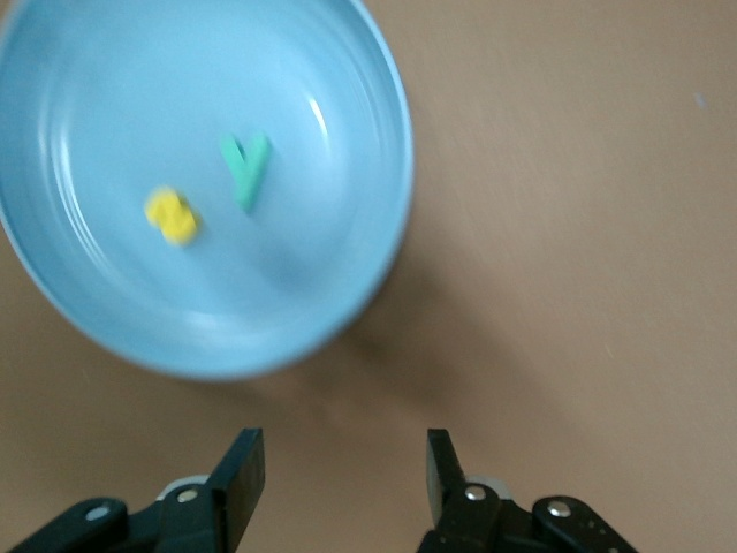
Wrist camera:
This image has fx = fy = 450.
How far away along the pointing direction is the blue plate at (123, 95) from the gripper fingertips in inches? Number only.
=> 2.4
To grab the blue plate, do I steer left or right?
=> left
